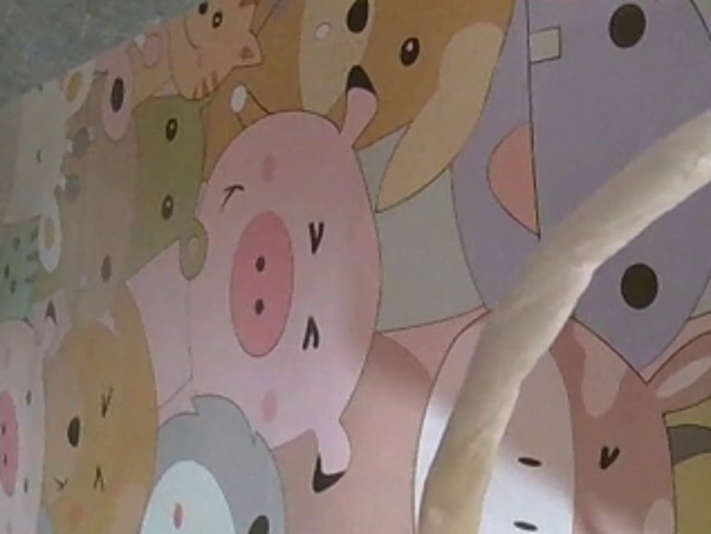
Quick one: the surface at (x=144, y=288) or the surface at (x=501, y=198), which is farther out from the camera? surface at (x=144, y=288)
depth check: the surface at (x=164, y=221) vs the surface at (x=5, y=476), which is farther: surface at (x=5, y=476)
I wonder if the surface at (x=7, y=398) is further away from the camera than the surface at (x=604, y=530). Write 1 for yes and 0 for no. 1
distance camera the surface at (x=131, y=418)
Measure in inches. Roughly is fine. 8
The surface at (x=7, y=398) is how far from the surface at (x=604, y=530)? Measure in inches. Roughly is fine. 8
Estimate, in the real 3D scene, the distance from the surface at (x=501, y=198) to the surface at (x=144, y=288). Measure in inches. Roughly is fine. 4
